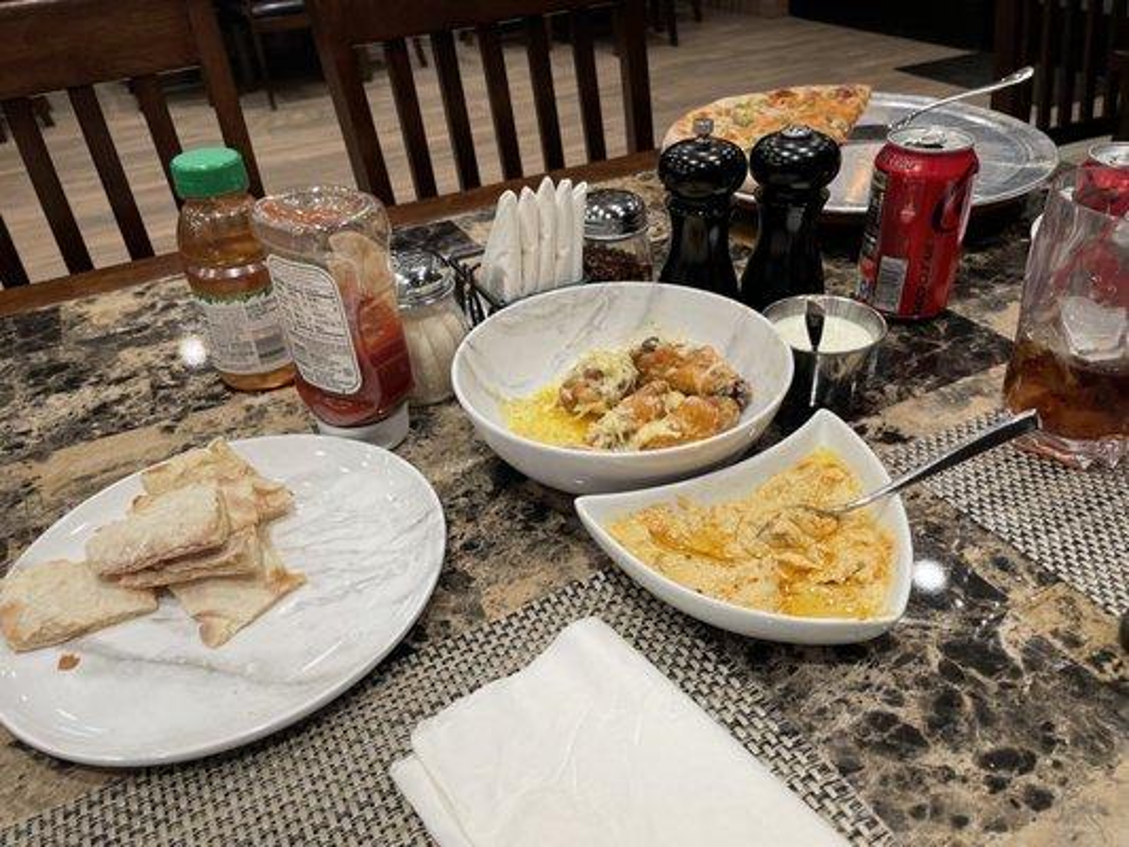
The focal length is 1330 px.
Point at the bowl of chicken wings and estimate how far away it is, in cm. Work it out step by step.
Position in the image: (621, 384)
Opposite edges: (456, 392), (791, 375)
Apparent size = √((791 - 456)² + (392 - 375)²) = 335 px
Actual size ≈ 19.5 cm
Distance from the camera = focal length · actual size / apparent size = 1330 · 19.5 / 335 = 77.4 cm
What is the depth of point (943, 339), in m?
0.85
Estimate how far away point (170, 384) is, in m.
0.89
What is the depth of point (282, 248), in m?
0.74
